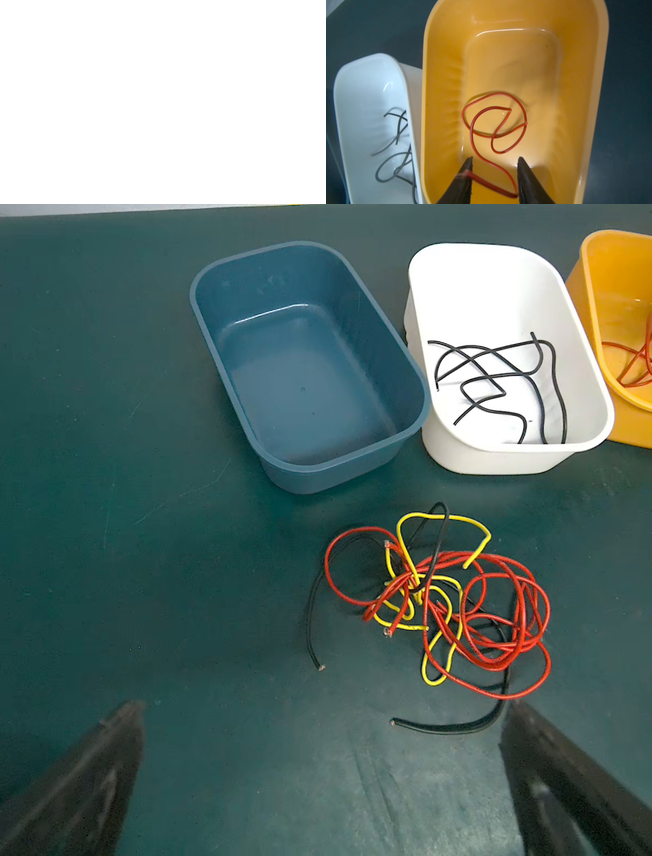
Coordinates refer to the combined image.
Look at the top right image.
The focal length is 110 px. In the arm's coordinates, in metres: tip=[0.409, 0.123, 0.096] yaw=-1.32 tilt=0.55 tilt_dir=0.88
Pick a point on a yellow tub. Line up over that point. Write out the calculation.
Yellow tub: at (445, 70)
Spot straight below the gripper: (510, 134)
Error right in the picture ~ -0.077 m
Error up in the picture ~ 0.083 m
Picture right, in the arm's axes = (cos(yaw), sin(yaw)) = (cos(-1.32), sin(-1.32)) = (0.248, -0.969)
Picture up, in the arm's axes = (-sin(yaw), cos(yaw)) = (0.969, 0.248)
Move = error right * picture right + error up * picture up = -0.077 * (0.248, -0.969) + 0.083 * (0.969, 0.248) = (0.061, 0.095) m
Target = tip + move = (0.409, 0.123) + (0.061, 0.095) = (0.470, 0.218) m
Distance to move = sqrt(0.061**2 + 0.095**2) = 0.113 m
Already lined up (within 0.02 m)? 0.113 >= 0.02, so no
